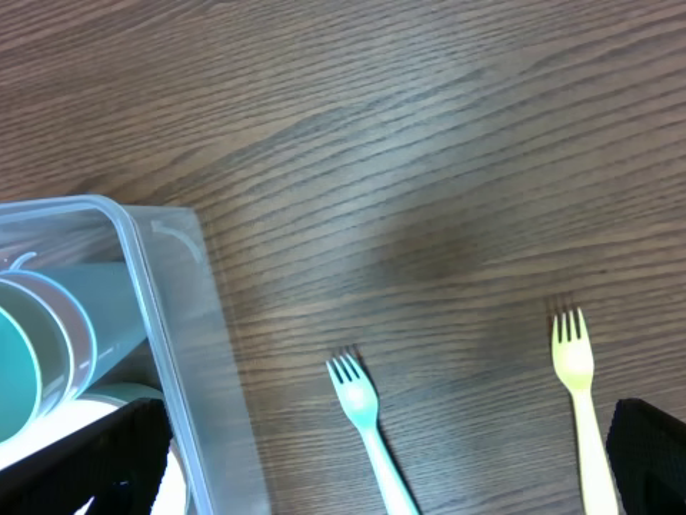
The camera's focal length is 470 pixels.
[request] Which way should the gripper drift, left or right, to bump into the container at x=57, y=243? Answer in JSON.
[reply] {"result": "left"}
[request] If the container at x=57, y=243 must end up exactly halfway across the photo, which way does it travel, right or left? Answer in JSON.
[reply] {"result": "right"}
